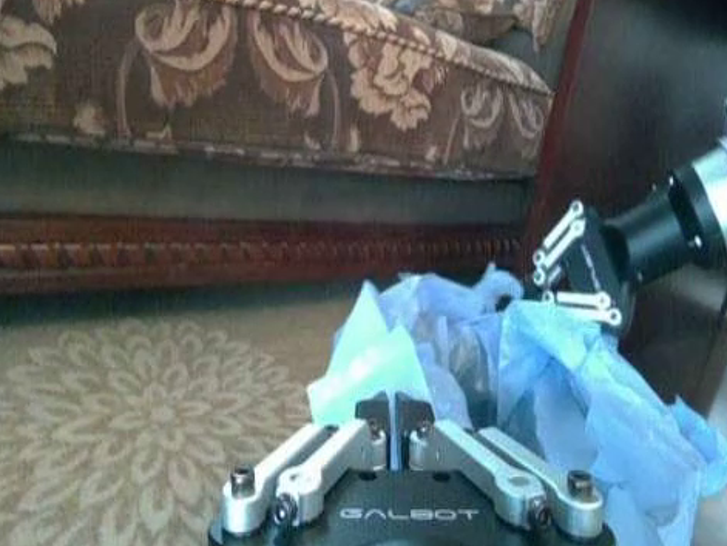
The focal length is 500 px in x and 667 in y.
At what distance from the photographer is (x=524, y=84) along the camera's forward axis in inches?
44.07

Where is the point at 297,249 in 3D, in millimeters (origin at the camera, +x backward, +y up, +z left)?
(-927, 34, 122)

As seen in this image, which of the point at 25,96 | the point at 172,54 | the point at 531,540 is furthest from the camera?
the point at 172,54

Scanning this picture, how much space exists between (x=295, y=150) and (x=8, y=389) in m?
0.46

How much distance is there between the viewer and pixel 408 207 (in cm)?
107.1

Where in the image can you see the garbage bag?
[547,383]

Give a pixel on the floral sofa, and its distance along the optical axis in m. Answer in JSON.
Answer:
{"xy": [176, 43], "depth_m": 0.662}

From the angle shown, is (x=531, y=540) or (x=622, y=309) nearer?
(x=531, y=540)

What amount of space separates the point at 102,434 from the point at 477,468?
24.65 inches

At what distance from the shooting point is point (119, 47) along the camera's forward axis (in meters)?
0.62

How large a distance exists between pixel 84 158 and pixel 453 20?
84.9cm

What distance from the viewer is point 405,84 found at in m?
0.90

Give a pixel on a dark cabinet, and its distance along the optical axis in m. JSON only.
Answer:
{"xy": [670, 11], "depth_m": 0.784}

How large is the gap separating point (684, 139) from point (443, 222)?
0.49m

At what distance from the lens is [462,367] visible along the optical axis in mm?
393

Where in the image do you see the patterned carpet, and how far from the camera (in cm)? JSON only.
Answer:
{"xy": [98, 412], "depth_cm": 66.6}

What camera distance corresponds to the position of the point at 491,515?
13.0cm

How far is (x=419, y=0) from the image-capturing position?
116.7 centimetres

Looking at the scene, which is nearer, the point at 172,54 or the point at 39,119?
the point at 39,119

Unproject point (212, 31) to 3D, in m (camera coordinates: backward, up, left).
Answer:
(-0.687, 0.251, 0.209)

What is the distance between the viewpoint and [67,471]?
585mm
